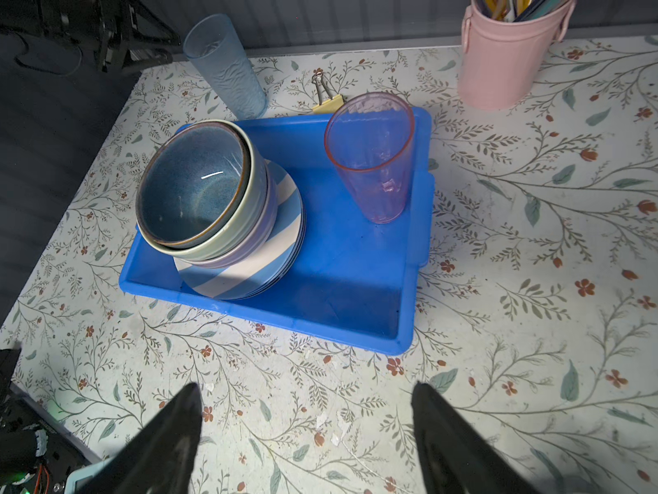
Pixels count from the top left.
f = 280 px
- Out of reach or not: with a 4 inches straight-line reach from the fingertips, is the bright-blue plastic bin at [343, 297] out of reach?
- yes
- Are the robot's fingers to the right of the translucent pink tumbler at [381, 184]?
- no
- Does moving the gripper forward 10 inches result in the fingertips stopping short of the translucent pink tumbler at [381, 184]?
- no
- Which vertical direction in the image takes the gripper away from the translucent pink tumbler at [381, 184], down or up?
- down
